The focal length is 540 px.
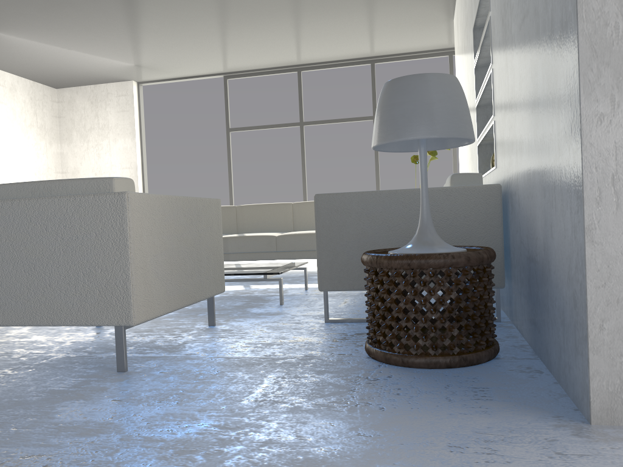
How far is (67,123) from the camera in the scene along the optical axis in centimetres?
763

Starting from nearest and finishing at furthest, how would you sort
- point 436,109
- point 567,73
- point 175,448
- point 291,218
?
point 175,448, point 567,73, point 436,109, point 291,218

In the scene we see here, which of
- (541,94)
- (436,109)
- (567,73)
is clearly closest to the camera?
(567,73)

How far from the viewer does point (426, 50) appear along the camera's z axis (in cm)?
662

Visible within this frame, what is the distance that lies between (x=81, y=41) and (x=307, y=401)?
5579 mm

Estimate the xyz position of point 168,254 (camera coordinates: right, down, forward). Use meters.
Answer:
(-0.53, 0.08, 1.99)

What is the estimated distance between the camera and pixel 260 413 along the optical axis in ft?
4.38

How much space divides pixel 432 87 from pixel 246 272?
1760 mm

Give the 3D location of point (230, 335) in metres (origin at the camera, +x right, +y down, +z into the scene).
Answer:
(-0.35, 0.43, 2.30)

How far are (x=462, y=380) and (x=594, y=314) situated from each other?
0.47m

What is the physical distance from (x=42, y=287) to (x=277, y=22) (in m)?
4.37

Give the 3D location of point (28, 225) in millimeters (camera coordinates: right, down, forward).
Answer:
(-956, -28, 1821)

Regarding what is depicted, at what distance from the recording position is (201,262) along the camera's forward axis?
2.27 meters

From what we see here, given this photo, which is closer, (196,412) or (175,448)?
(175,448)

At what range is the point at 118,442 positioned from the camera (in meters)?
1.19

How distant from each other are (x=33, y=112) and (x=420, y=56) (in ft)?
16.8

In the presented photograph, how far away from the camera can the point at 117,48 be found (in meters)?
6.04

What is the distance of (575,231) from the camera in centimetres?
124

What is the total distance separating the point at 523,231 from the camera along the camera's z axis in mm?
1925

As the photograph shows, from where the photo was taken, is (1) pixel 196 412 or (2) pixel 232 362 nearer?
(1) pixel 196 412

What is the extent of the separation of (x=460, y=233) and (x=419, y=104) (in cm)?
77

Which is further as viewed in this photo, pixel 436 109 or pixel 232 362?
pixel 232 362

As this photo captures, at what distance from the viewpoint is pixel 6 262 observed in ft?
6.05
